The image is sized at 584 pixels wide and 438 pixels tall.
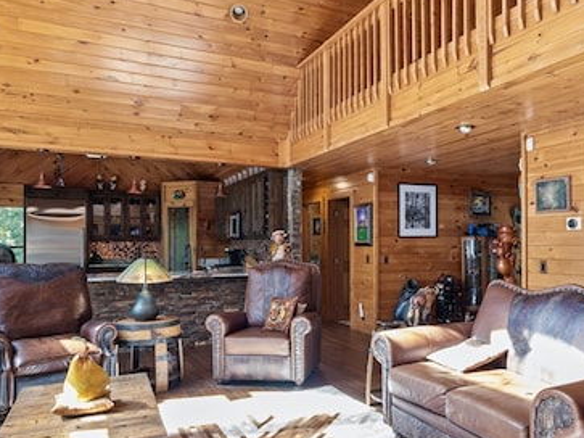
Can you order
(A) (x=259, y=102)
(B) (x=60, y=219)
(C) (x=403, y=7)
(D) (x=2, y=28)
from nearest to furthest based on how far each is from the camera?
(C) (x=403, y=7) → (D) (x=2, y=28) → (A) (x=259, y=102) → (B) (x=60, y=219)

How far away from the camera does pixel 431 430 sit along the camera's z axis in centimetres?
282

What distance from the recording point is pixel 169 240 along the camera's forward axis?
10836mm

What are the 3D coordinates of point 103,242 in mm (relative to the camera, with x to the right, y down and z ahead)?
(-3664, 490, 11066)

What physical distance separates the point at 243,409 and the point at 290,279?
1.43m

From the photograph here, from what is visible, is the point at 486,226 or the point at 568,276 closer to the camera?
the point at 568,276

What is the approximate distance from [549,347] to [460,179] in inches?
192

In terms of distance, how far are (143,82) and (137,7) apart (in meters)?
0.85

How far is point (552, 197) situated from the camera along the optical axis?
169 inches

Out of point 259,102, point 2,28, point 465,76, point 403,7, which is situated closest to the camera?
point 465,76

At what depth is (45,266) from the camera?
190 inches

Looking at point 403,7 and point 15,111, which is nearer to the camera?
point 403,7

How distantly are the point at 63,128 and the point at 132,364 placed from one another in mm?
2672

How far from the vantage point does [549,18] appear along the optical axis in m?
2.76

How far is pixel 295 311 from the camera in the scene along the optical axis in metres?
4.86

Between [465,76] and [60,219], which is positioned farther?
[60,219]

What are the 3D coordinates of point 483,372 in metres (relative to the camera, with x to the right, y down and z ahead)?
(1.15, 0.93, 2.97)

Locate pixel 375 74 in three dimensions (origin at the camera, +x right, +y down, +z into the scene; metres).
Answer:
(0.76, -1.28, 4.65)

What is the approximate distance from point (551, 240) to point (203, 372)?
3.51 metres

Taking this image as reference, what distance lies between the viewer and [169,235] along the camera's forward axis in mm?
10857

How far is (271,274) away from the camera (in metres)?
5.19

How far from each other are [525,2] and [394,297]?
15.2ft

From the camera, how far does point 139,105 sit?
6.08 meters
